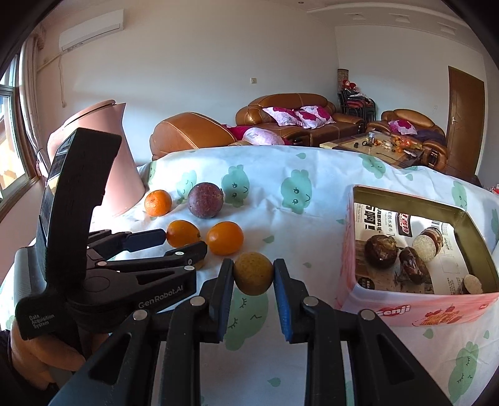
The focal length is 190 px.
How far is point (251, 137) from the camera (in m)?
1.258
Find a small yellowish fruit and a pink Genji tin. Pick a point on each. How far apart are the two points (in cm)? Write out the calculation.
Small yellowish fruit: pixel (253, 273), depth ~ 10.6 cm
Pink Genji tin: pixel (352, 237), depth ~ 14.2 cm
Offset in the image plane ~ 8.4 cm
Depth offset = 14.2 - 10.6 = 3.6 cm
Straight-line distance = sqrt(offset in the image plane**2 + depth offset**2) = sqrt(8.4**2 + 3.6**2) = 9.1 cm
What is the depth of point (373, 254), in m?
0.158
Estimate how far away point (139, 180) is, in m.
0.350
